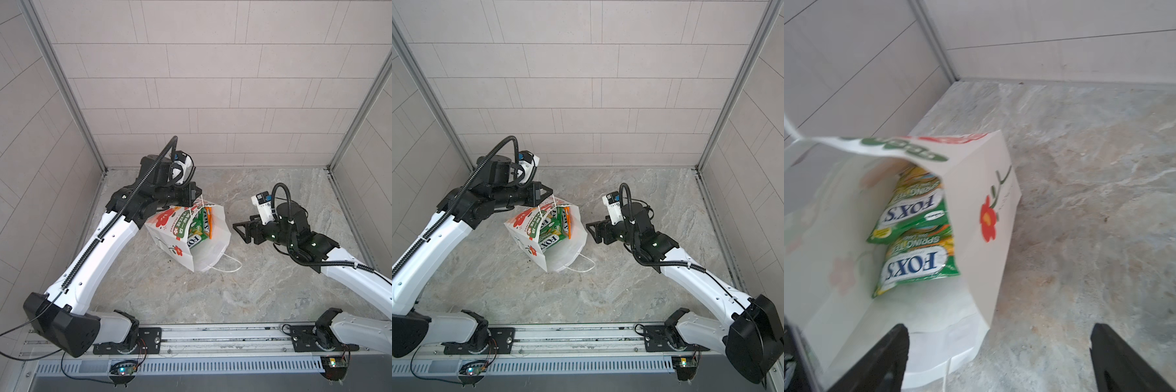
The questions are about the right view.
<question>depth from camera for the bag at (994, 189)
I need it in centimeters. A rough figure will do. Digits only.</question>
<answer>24</answer>
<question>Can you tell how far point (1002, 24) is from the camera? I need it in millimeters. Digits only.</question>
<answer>546</answer>
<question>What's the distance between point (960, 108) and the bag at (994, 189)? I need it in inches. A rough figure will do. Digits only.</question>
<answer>18</answer>
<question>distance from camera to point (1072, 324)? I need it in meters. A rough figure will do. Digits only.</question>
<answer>0.25</answer>
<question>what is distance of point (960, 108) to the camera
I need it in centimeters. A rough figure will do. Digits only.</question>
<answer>65</answer>
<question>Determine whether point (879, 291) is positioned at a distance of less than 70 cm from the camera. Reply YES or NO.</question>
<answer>YES</answer>
